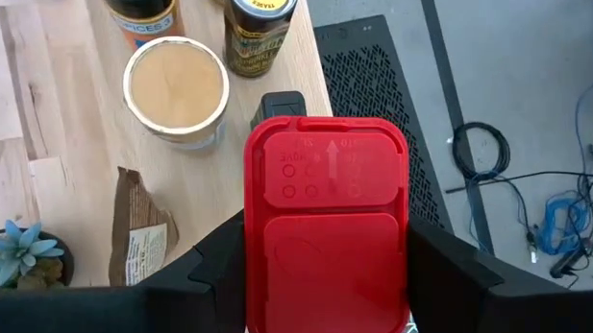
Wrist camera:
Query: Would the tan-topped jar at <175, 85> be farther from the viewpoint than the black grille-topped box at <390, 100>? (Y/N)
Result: N
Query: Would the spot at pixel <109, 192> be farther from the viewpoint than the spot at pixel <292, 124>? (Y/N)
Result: Y
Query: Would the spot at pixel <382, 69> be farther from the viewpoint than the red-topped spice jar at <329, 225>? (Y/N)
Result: Y
